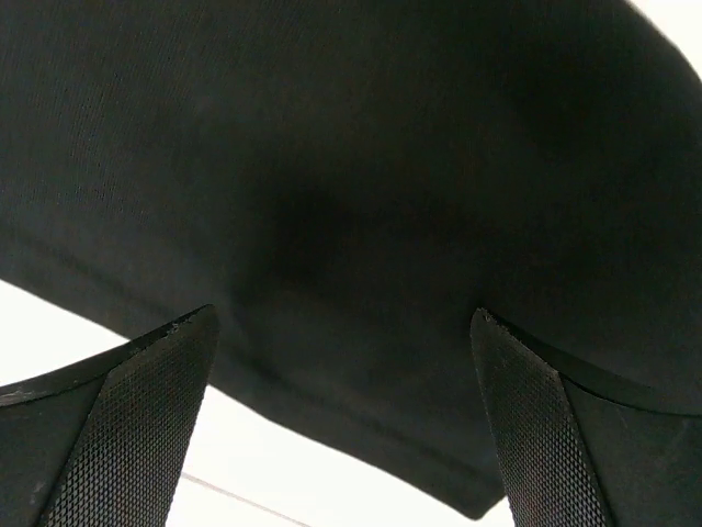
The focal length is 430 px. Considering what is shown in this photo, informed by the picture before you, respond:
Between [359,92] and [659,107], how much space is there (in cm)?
7.3

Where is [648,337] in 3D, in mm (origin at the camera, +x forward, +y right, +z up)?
(150, 101, -27)

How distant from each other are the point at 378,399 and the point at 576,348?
0.271 feet

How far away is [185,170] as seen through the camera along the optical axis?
0.131 meters

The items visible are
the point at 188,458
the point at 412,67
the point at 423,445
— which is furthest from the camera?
the point at 188,458

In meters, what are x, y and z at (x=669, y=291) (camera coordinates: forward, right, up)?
(0.137, 0.099, -0.010)

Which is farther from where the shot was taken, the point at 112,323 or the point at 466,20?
the point at 112,323

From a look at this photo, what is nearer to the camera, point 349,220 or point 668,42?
point 668,42

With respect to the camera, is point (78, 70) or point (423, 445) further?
point (423, 445)

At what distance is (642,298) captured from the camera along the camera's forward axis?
140mm

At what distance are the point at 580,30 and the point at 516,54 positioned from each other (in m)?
0.014

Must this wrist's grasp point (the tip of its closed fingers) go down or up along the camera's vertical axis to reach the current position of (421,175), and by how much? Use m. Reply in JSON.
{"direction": "up", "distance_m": 0.043}

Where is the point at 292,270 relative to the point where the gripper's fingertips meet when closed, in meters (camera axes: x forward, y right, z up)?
(0.001, -0.018, 0.016)

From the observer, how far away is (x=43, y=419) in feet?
0.222

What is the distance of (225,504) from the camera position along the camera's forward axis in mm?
298

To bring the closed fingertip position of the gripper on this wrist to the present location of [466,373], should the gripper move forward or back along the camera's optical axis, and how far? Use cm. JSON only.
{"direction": "forward", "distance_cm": 2.5}

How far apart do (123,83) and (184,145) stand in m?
0.022

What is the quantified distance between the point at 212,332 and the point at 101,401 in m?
0.061

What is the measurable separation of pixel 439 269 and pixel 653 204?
6.3 cm

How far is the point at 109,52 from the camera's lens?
4.37 inches

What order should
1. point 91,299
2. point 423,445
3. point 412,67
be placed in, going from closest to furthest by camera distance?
point 412,67, point 91,299, point 423,445

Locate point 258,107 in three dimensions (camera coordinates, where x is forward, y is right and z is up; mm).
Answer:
(115, -27, 41)

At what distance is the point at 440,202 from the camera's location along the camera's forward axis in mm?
126

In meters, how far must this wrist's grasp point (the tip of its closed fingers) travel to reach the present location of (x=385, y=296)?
0.016

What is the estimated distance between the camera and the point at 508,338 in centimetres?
11.2

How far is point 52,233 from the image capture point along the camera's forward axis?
0.509 ft

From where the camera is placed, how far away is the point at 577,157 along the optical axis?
0.113m
